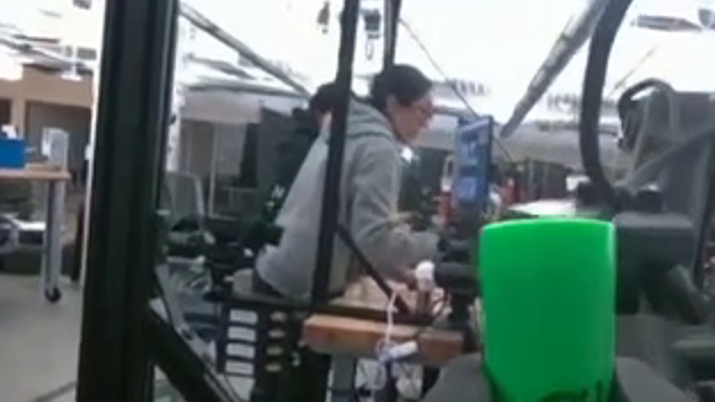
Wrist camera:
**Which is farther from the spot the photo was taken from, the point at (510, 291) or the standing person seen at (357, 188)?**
The standing person seen at (357, 188)

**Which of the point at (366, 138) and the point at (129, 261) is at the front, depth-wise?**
The point at (129, 261)

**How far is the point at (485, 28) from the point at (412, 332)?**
Approximately 3.22 m

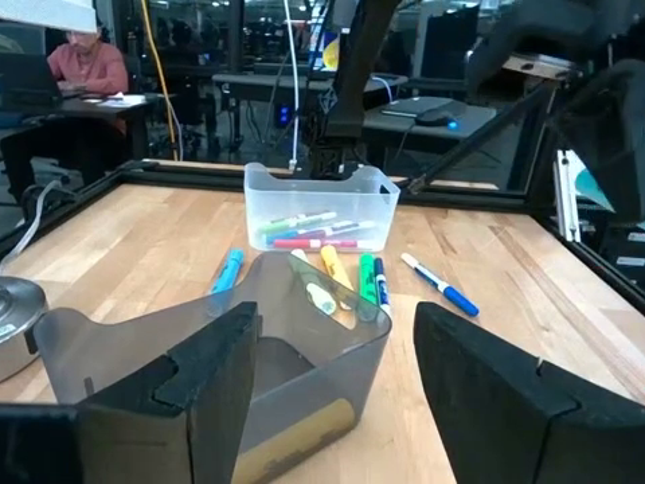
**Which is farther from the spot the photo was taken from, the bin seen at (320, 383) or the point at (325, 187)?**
The point at (325, 187)

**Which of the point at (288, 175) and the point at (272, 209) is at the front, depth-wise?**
The point at (272, 209)

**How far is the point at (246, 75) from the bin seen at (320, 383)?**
Approximately 1.13 m

